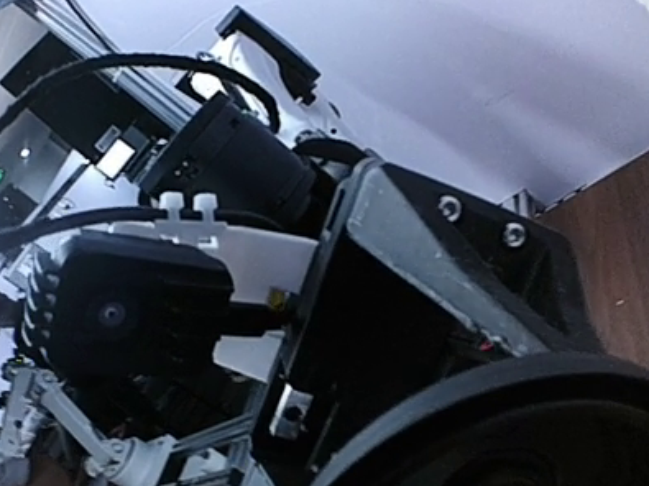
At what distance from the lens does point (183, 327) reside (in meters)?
0.147

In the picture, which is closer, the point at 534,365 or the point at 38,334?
the point at 534,365

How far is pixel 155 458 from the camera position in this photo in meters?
1.024

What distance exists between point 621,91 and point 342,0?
35.6 cm

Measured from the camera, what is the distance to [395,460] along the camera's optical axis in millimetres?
79

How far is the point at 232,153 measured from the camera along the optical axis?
0.719 feet

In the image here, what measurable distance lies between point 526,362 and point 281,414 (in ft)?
0.329

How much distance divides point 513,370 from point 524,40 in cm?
62.3

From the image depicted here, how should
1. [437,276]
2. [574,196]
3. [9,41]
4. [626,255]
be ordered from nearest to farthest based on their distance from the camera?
[437,276], [626,255], [574,196], [9,41]

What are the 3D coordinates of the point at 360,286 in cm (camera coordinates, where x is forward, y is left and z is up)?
(15.6, -1.0, -1.2)

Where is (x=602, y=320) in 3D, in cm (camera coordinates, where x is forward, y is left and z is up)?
(51.2, -28.1, -7.3)

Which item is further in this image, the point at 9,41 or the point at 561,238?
the point at 9,41

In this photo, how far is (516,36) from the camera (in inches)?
23.84

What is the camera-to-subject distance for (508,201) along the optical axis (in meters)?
0.781

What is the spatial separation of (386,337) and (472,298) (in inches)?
2.21

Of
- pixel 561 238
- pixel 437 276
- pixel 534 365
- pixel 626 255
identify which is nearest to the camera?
pixel 534 365

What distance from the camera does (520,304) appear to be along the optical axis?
0.108 meters

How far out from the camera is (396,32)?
2.113 feet

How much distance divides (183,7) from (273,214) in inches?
22.26

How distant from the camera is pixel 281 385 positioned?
169 mm

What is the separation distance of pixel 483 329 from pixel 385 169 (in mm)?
50

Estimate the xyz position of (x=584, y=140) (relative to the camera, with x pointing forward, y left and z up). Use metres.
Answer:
(0.670, -0.340, 0.136)

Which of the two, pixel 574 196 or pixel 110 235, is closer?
pixel 110 235
